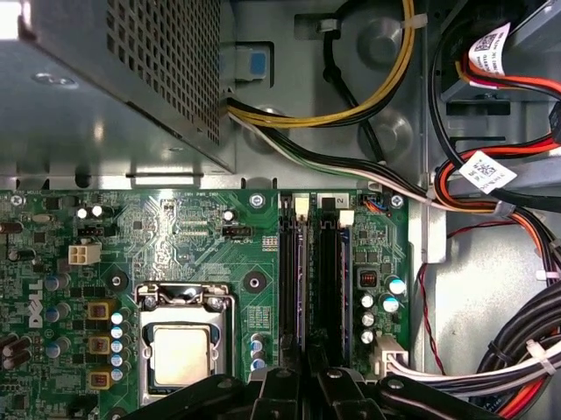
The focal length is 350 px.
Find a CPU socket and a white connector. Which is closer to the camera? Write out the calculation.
CPU socket: at (181, 350), depth ≈ 17.9 cm
White connector: at (391, 353), depth ≈ 15.7 cm
Compare the depths: 15.7 < 17.9
Closer to the camera: white connector
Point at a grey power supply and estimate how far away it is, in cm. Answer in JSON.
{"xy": [123, 79], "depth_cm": 6.9}
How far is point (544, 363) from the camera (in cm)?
12.2
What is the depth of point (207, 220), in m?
0.18
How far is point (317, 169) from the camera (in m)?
0.18
